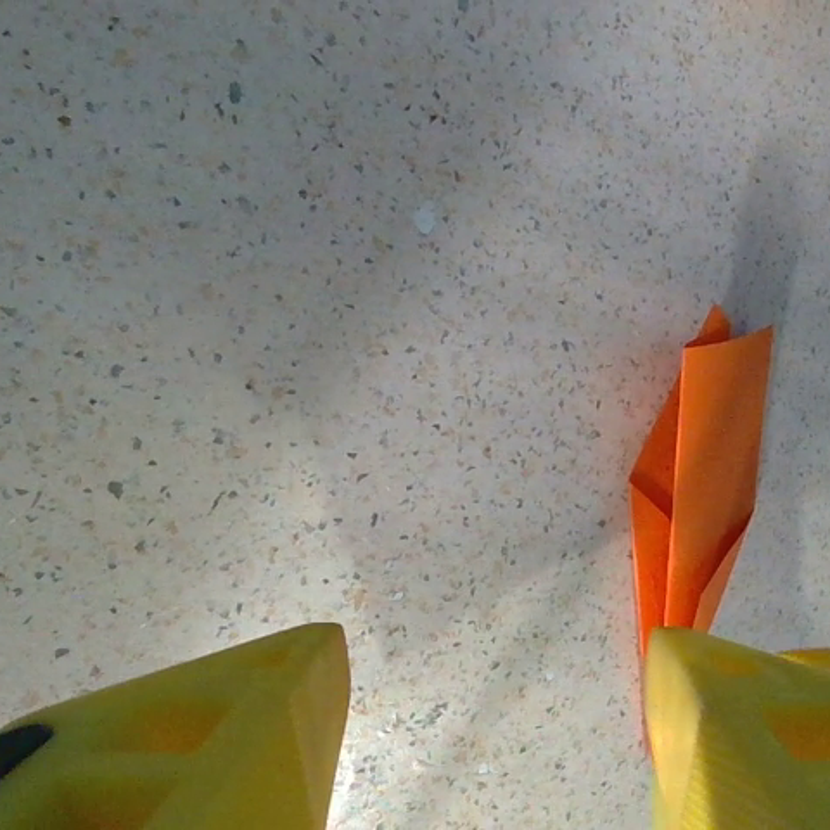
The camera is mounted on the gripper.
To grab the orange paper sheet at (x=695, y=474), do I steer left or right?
right
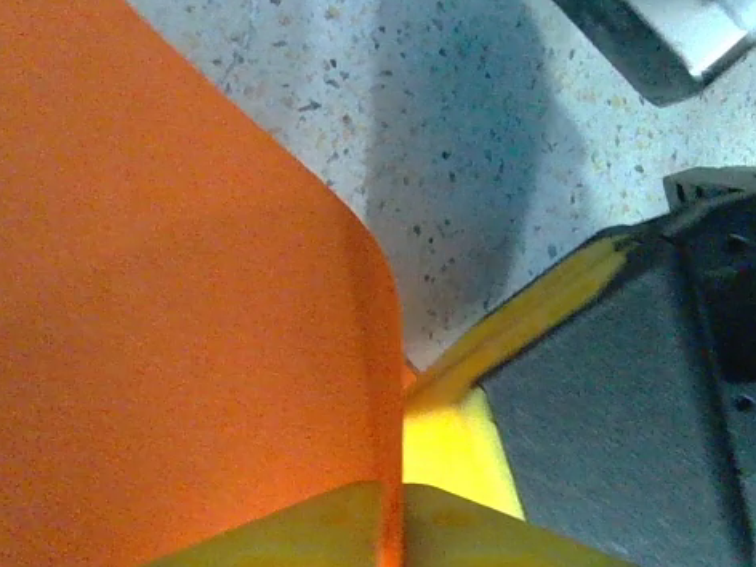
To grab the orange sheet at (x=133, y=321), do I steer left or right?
left
